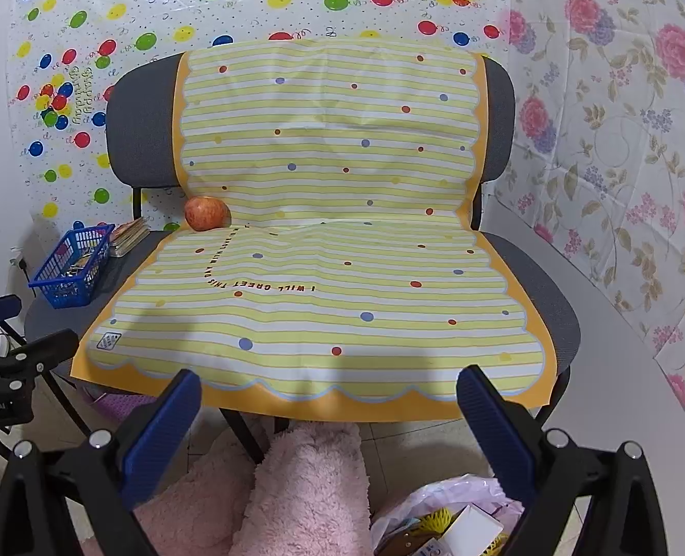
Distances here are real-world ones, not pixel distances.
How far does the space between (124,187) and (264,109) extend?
0.452 m

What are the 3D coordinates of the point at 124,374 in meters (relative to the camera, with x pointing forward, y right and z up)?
(0.274, -0.236, -0.104)

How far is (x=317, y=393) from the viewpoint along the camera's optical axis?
29.4cm

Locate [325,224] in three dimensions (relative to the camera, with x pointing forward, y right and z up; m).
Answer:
(0.550, -0.029, 0.093)

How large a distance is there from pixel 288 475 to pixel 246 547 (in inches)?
3.95

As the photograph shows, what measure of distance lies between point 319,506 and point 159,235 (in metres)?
0.540

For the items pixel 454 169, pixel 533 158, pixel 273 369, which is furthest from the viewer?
pixel 533 158

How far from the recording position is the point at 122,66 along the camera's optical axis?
46.8cm

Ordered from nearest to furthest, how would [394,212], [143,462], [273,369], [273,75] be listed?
1. [143,462]
2. [273,369]
3. [273,75]
4. [394,212]

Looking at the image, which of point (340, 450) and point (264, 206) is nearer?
point (340, 450)

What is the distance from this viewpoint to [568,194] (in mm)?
561

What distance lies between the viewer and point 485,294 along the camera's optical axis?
15.60 inches

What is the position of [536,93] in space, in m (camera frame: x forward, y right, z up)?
(0.575, 0.481, 0.453)

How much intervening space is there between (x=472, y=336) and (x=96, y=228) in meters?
0.605

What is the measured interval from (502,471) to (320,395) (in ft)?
0.787

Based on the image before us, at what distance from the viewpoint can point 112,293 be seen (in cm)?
38.0

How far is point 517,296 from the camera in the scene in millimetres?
386

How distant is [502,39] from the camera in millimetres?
582

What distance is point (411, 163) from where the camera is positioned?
0.543 metres

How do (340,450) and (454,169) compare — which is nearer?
(340,450)

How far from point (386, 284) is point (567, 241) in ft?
1.635

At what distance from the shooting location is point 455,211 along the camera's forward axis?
60.6 centimetres

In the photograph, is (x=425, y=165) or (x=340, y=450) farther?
(x=425, y=165)
